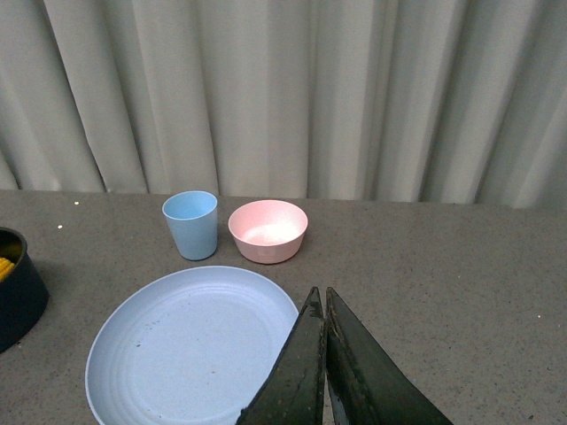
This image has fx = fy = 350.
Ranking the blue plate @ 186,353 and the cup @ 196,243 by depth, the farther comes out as the cup.
